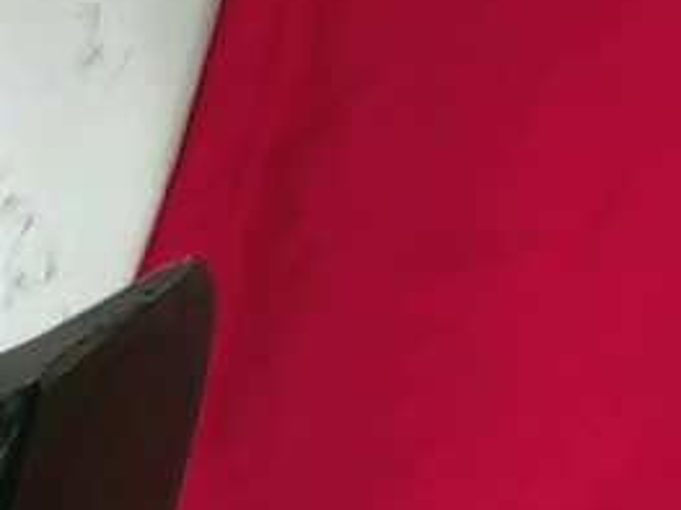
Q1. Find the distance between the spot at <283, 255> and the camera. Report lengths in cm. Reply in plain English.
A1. Its depth is about 32.2 cm.

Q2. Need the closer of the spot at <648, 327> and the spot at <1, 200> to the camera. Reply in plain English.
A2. The spot at <1, 200>, it seems.

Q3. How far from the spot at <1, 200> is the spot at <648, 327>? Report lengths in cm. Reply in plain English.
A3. It's about 21.5 cm.

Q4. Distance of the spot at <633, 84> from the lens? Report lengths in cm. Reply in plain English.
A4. The camera is 32.8 cm from the spot at <633, 84>.

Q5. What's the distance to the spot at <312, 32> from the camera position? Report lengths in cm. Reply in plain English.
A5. Roughly 30.4 cm from the viewpoint.

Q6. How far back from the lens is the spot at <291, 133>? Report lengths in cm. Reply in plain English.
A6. The camera is 31.2 cm from the spot at <291, 133>.

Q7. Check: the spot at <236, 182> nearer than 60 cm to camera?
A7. Yes.

